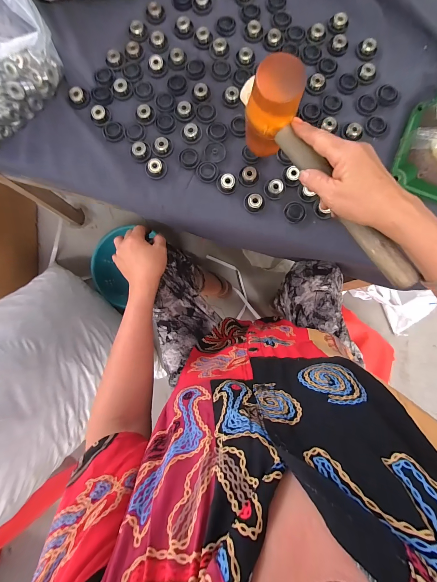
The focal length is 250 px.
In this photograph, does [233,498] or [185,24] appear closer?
[233,498]

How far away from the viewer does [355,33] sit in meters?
0.42

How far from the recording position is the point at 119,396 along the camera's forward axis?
0.34m

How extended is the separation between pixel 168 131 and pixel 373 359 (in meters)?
0.80

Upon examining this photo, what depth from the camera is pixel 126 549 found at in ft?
0.60

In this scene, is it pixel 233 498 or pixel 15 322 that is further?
pixel 15 322

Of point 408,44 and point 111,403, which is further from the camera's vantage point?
point 408,44

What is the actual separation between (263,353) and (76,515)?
0.27m

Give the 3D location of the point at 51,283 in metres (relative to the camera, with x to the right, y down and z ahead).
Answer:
(-0.449, -0.020, 0.675)

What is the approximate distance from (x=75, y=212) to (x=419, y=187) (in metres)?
0.93

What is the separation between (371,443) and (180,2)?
68.2 centimetres

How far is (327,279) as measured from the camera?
0.46 meters

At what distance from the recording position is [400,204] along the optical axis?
9.41 inches

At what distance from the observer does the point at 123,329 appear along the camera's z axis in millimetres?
385

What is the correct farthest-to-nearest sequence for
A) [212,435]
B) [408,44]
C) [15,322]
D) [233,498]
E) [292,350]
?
[15,322] > [408,44] > [292,350] > [212,435] > [233,498]

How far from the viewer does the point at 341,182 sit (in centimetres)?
26.0

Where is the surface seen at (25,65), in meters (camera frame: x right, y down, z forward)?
(-0.280, -0.328, 0.364)

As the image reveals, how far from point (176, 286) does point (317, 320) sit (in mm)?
271

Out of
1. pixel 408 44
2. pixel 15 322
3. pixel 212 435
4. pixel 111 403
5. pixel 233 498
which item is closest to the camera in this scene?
pixel 233 498

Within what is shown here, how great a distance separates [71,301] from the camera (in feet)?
2.16

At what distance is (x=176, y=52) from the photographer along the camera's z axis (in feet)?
1.34

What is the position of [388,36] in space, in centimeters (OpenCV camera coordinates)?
(28.0, -41.9, 41.1)

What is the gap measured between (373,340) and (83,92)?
90.8 cm
